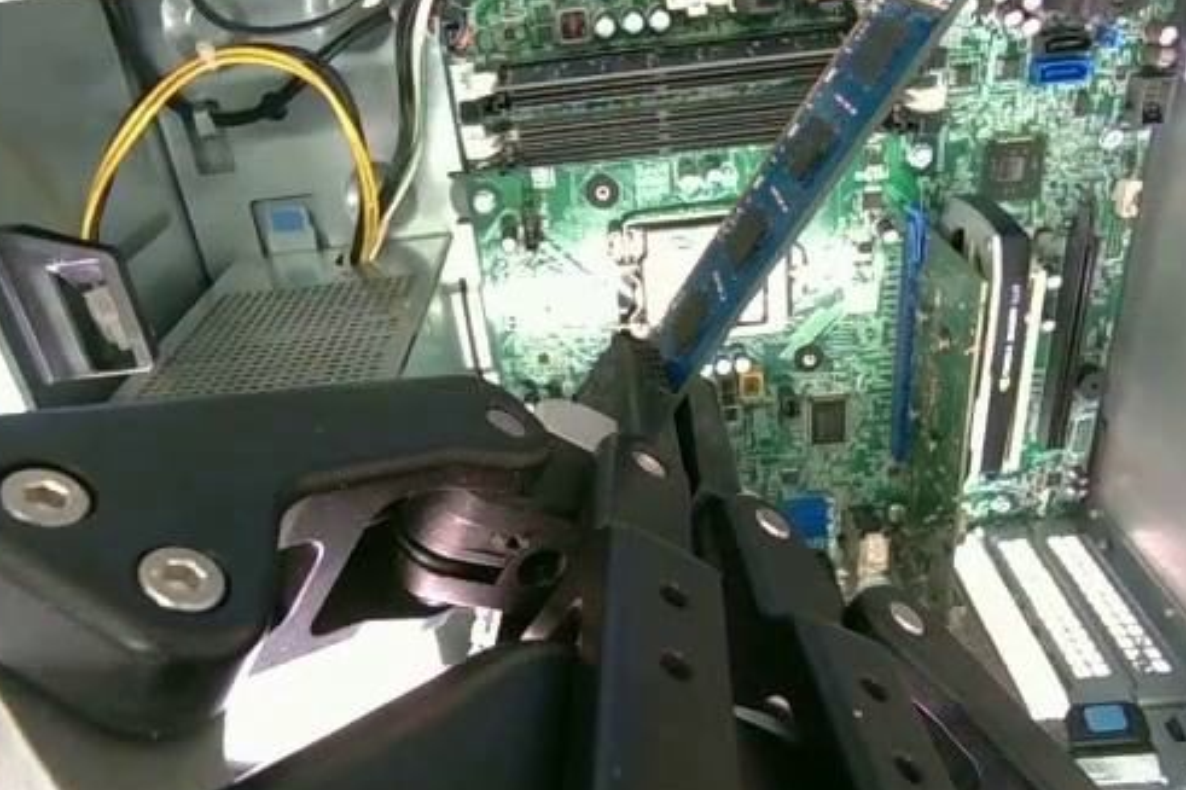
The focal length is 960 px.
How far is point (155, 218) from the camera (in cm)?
33.6
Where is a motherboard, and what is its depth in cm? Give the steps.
Pixel: (907, 380)
Edges: (461, 147), (1120, 301)
Span in the image = √((1120 − 461)² + (301 − 147)²) = 677 px
Physical span ≈ 25.5 cm
Distance from the camera = focal length × physical span ÷ span in the image = 960 × 25.5 ÷ 677 = 36.2 cm
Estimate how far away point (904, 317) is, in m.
0.363
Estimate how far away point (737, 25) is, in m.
0.314
